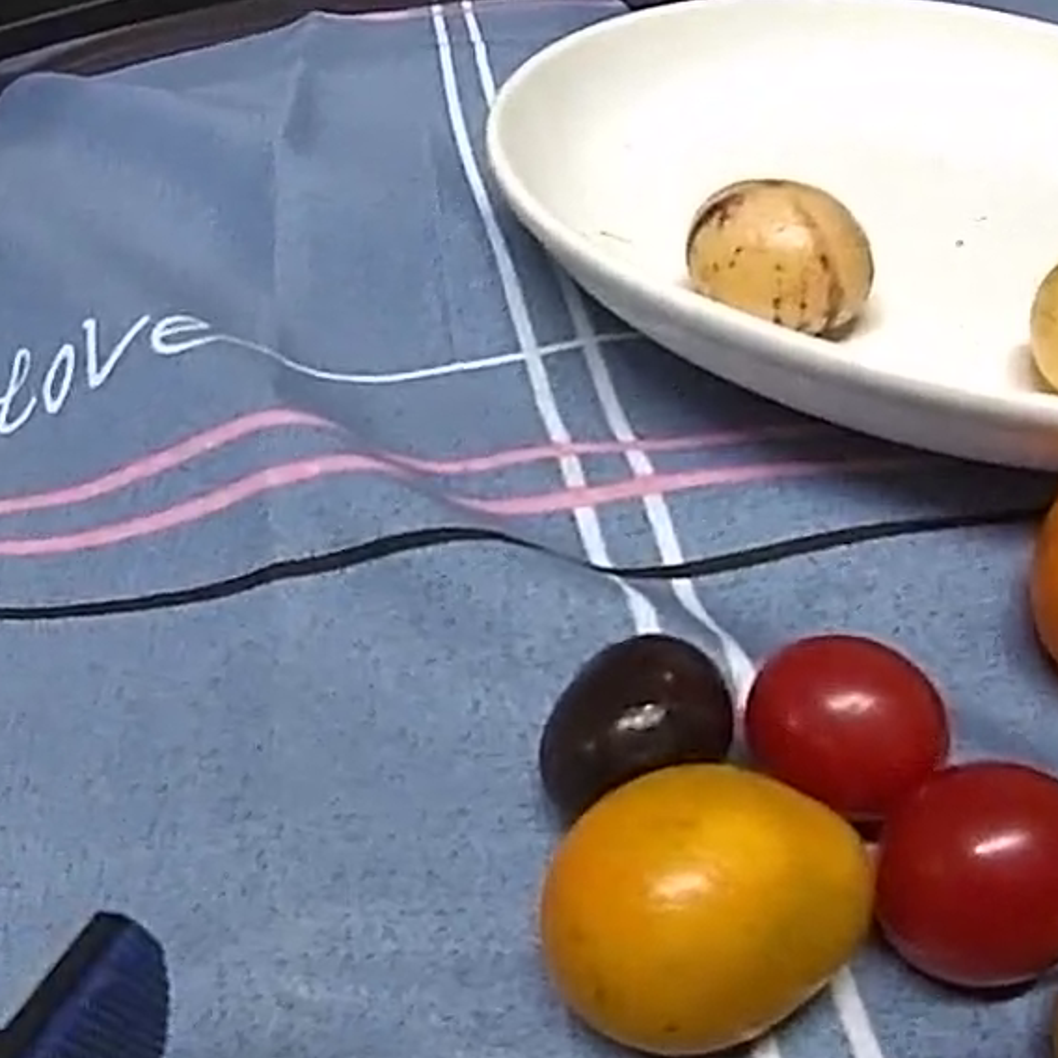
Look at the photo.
Question: In OpenGL-style texture coordinates with v = 0 at the bottom of the image, which has the smaller v, the dark purple round fruit at (x=634, y=725) or the yellow-orange oval fruit at (x=705, y=908)?
Answer: the yellow-orange oval fruit

Question: Suppose you tipped the photo onto its side so its top edge faced right. Which of the dark purple round fruit at (x=634, y=725) or the yellow-orange oval fruit at (x=705, y=908) would sit nearer the right edge?
Answer: the dark purple round fruit

Question: Rotate the picture 90 degrees anticlockwise: which edge, top or bottom, is the yellow-orange oval fruit at (x=705, y=908) now closer to?
Answer: top

